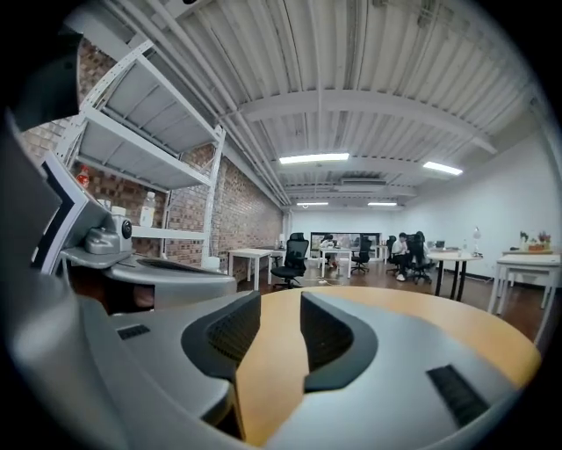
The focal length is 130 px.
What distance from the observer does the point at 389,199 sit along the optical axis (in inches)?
146.79

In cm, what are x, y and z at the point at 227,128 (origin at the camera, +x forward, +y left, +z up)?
(147.3, 70.6, 129.3)

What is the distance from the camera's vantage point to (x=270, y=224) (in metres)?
4.019

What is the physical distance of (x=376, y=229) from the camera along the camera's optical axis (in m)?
3.950

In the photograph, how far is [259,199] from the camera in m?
3.239

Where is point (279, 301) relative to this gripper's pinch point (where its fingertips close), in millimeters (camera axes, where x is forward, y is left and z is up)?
(419, -3, -279)

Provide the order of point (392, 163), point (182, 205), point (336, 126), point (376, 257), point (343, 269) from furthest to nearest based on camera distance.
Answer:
point (376, 257), point (343, 269), point (392, 163), point (336, 126), point (182, 205)

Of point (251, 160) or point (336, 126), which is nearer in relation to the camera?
point (336, 126)

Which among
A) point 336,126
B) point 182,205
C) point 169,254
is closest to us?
point 169,254

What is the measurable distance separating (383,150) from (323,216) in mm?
2713

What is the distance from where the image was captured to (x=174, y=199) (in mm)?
1024

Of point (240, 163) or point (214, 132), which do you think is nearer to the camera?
point (214, 132)

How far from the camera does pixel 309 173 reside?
11.115ft

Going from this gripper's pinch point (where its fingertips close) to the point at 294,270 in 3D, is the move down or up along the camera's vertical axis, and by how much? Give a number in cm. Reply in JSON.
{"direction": "down", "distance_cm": 70.2}

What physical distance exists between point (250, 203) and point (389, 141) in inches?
120.26

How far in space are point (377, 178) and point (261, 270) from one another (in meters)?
4.064

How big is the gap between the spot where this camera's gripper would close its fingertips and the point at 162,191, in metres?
1.397

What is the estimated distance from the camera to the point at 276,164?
2.920 metres

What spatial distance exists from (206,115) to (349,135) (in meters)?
2.256

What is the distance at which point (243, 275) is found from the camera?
2449 millimetres

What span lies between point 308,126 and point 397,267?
3800 millimetres

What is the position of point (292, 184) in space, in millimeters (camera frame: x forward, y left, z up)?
(4106, -390, 1315)

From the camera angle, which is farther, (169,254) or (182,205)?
(182,205)

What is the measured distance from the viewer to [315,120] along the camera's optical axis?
1.703 m

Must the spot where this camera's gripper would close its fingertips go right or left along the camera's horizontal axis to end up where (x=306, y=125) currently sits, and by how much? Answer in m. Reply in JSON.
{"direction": "right", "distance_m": 0.430}

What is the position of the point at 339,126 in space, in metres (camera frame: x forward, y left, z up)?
(1.749, -0.954, 1.611)

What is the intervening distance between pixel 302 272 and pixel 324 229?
2.678 metres
